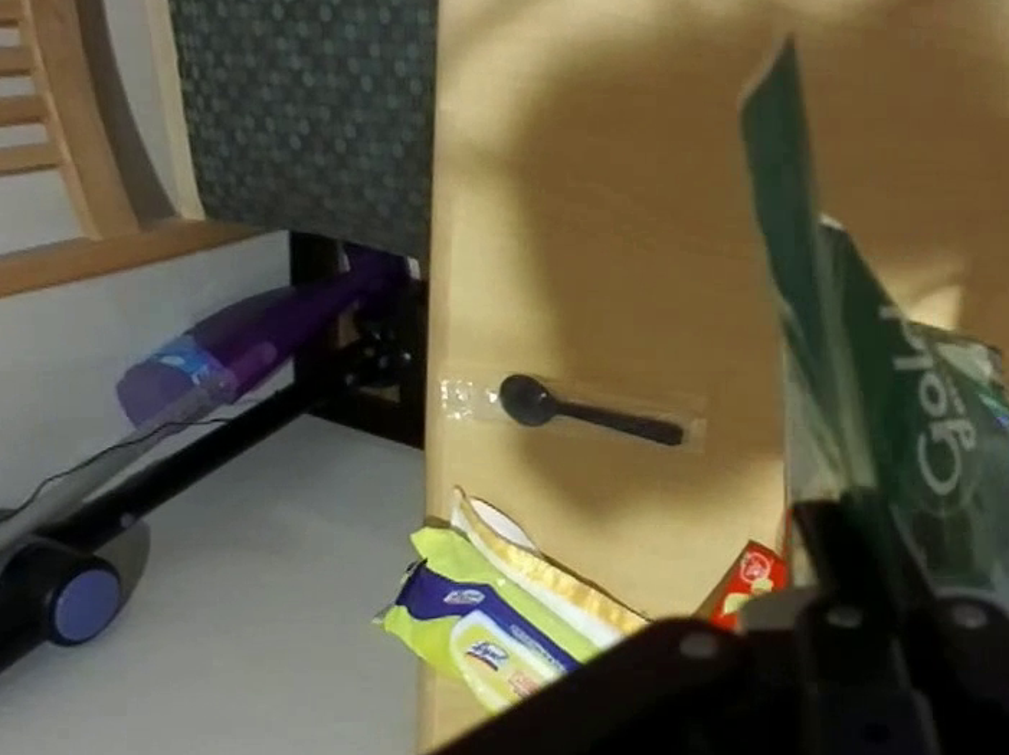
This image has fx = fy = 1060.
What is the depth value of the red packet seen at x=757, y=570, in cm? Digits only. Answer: 71.3
